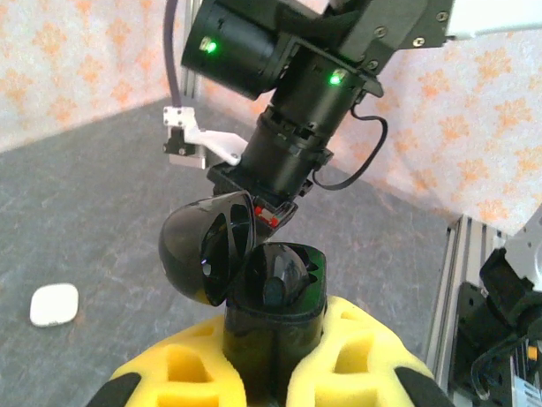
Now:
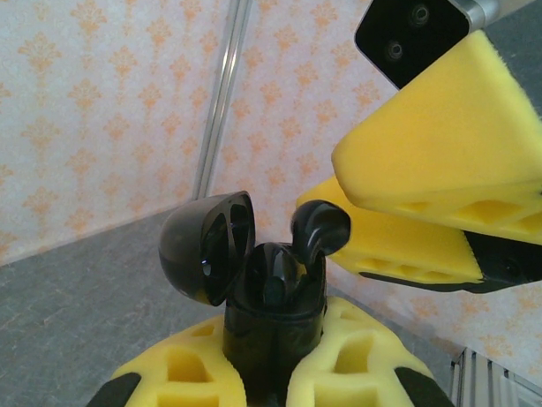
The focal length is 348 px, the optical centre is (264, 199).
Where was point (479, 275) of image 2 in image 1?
moved
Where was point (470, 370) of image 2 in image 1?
[465, 235]
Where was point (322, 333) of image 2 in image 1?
on the gripper
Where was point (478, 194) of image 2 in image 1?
out of view
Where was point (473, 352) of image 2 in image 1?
[469, 219]
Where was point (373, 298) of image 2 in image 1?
[373, 176]
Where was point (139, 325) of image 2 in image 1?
[138, 204]
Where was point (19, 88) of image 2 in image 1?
out of view
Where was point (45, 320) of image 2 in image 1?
[42, 202]
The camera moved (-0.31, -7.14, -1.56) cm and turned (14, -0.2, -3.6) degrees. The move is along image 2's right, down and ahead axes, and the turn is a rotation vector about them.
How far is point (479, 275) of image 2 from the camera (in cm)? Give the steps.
Same point in image 1: it moved, so can't triangulate
Depth: about 11.0 cm
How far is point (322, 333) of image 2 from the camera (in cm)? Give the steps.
Same point in image 1: it moves with the camera, so can't triangulate
Depth: about 7.2 cm
